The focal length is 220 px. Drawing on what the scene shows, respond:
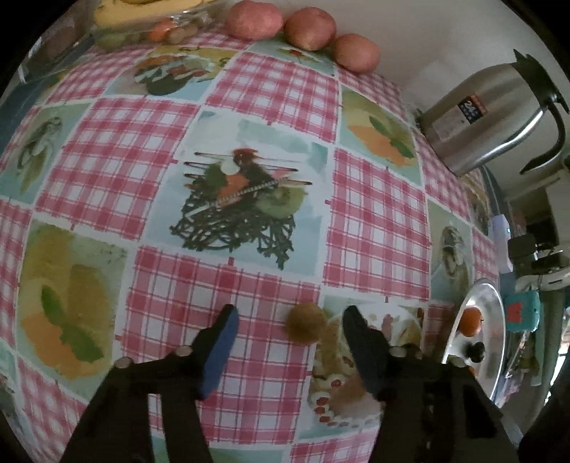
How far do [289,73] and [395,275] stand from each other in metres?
0.236

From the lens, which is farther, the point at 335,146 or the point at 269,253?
the point at 335,146

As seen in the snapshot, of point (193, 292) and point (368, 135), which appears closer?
point (193, 292)

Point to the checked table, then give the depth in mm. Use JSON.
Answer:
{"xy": [374, 221], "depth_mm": 172}

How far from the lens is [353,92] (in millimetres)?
212

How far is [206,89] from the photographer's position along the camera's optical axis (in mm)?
148

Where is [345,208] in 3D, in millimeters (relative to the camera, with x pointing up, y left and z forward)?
(33, -44, 165)

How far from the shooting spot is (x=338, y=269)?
152 mm

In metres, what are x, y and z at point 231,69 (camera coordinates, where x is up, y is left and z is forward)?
(0.186, 0.059, 0.161)

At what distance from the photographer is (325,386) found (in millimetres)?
131

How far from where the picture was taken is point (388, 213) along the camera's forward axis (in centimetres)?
18.1

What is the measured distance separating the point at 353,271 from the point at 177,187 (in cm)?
13.7

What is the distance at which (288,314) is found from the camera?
0.441ft

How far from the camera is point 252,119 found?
0.155 meters

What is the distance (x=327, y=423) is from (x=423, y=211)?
22.2 cm

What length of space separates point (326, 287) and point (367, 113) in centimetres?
20.7

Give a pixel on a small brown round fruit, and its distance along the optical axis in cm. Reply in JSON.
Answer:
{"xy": [306, 321], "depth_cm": 11.7}

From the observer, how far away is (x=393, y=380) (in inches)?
2.48

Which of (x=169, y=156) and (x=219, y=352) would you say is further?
(x=169, y=156)
